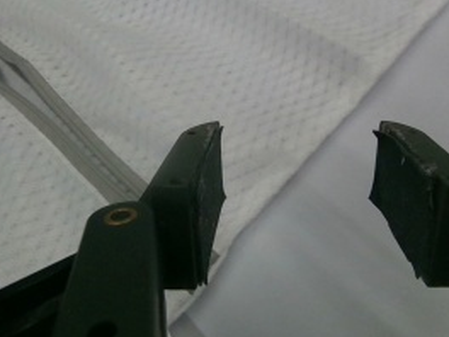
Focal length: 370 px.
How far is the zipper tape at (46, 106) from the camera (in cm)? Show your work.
True size ≈ 1.9 cm
Edges: (10, 101), (38, 74)
Size in pixels = sqrt((38 - 10)^2 + (101 - 74)^2) = 39 px
Depth = focal length * true size / size in pixels = 370 * 1.9 / 39 = 18.0 cm
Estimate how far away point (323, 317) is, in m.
0.133
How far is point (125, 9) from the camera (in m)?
0.207
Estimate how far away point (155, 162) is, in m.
0.164
